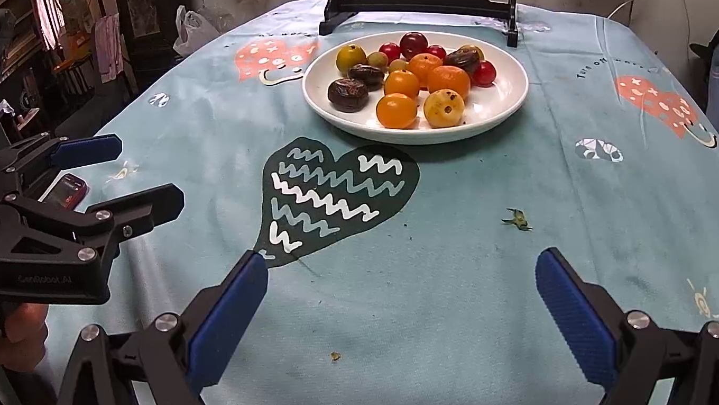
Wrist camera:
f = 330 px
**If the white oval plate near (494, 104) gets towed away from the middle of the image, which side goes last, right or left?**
left

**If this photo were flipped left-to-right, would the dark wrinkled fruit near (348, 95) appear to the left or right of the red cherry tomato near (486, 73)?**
right

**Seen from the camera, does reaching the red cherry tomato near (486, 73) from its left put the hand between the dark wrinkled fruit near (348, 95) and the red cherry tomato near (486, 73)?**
yes

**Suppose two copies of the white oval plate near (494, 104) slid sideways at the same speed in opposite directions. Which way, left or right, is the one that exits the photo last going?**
left

